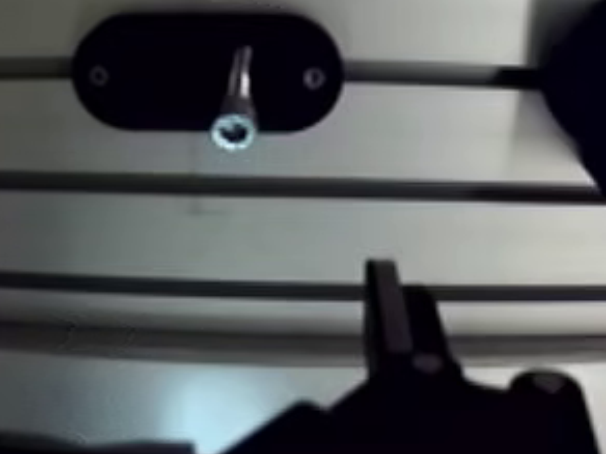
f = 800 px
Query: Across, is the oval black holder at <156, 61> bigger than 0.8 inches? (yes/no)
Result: yes
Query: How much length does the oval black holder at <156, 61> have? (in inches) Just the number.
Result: 4.1
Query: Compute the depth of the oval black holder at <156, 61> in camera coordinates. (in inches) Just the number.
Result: 11.5
